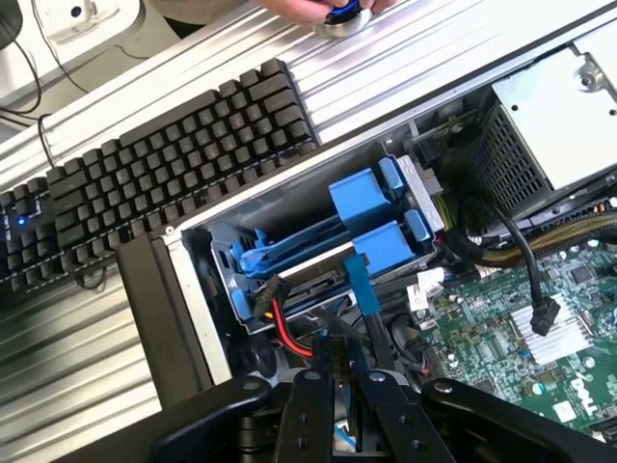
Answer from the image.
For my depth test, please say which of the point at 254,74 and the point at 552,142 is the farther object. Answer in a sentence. Ranking the point at 254,74 and the point at 552,142 by depth, the farther comes out as the point at 254,74.
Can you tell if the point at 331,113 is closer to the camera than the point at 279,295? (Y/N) N.
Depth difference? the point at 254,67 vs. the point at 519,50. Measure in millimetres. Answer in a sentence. The depth gap between the point at 519,50 and the farther point at 254,67 is 224mm.
